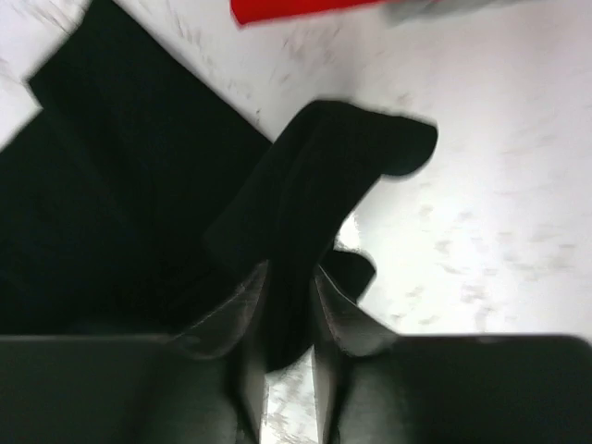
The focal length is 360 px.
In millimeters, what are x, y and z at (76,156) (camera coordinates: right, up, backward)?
(-149, 45, -245)

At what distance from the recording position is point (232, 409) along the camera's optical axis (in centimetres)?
5.9

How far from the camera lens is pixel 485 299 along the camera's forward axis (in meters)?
0.303

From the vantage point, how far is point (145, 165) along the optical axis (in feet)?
0.827

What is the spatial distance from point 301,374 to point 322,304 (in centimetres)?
25.9

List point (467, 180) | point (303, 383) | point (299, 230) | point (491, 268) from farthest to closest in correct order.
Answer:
point (303, 383) → point (491, 268) → point (467, 180) → point (299, 230)

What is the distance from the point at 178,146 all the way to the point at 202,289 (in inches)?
4.30

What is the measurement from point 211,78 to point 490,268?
25.8cm

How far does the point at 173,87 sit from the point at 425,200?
0.635 feet

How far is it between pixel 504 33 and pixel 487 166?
86 mm

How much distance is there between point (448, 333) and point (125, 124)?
0.307 metres

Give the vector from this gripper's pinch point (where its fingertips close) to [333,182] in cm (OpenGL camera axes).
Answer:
(2.3, 4.3, -4.7)

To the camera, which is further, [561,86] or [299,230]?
[561,86]

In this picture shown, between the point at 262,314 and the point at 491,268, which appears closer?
the point at 262,314

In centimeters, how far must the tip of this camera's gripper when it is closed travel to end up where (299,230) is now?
4.1

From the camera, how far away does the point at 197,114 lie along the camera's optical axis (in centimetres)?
24.1

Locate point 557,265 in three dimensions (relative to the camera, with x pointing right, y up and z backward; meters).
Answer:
(0.215, -0.034, -0.292)

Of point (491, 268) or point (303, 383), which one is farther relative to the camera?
point (303, 383)

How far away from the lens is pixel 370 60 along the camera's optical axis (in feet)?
0.765

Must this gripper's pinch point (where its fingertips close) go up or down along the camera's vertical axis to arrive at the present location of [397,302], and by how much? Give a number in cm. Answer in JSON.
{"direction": "down", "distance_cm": 4.5}

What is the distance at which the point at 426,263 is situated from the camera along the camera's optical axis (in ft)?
0.949

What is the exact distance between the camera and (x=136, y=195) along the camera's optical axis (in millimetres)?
257

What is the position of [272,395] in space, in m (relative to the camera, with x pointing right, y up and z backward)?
(-0.021, -0.163, -0.339)

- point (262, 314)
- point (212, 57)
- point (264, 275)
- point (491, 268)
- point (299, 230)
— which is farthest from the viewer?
point (491, 268)

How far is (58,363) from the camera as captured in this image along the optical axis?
0.108 feet

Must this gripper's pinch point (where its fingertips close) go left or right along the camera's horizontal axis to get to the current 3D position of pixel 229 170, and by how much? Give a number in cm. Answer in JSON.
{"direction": "left", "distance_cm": 4.3}

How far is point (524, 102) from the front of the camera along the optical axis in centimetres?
24.5
